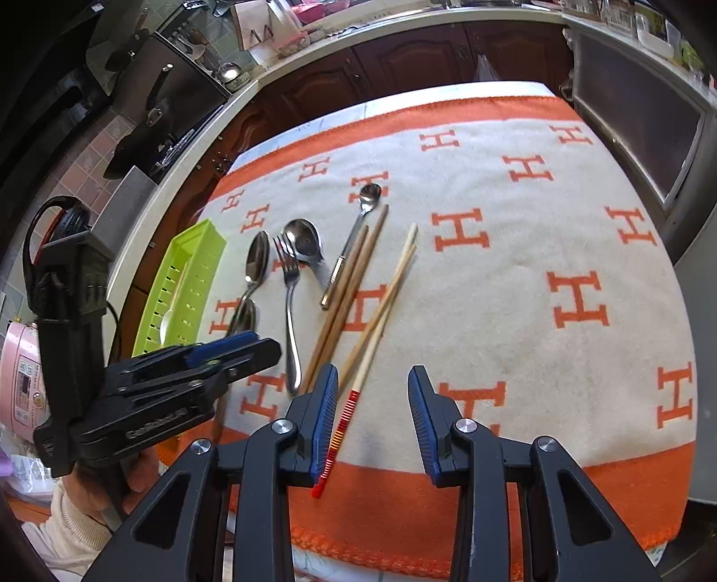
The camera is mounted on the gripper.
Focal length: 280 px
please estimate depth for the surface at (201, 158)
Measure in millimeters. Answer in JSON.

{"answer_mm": 515}

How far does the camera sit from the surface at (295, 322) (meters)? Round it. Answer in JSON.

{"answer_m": 0.24}

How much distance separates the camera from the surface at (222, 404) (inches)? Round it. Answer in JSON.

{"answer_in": 9}

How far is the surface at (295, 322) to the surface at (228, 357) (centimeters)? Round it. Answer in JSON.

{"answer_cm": 10}

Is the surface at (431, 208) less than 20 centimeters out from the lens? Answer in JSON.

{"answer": false}

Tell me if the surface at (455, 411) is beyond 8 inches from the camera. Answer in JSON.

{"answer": false}

